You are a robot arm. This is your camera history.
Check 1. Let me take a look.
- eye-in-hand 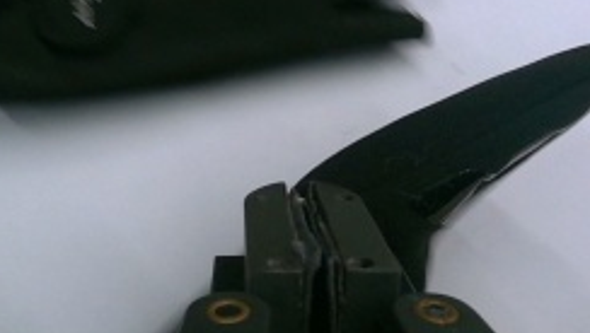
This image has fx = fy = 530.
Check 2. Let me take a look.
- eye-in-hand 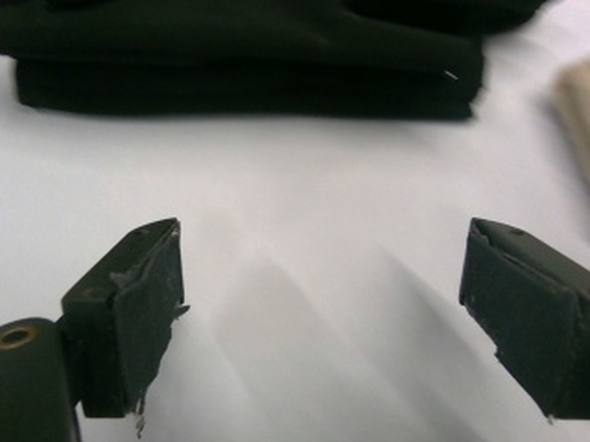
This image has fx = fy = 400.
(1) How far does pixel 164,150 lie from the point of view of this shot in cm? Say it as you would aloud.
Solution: fifteen centimetres
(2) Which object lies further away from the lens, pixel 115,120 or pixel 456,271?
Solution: pixel 115,120
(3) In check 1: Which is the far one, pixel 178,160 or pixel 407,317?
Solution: pixel 178,160
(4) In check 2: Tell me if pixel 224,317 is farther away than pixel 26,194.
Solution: nope
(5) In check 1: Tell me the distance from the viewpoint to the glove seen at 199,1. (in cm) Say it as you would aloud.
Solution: twenty-one centimetres
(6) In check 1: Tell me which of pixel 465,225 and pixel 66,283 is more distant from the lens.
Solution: pixel 465,225
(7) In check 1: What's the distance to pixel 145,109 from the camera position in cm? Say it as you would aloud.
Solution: twenty centimetres
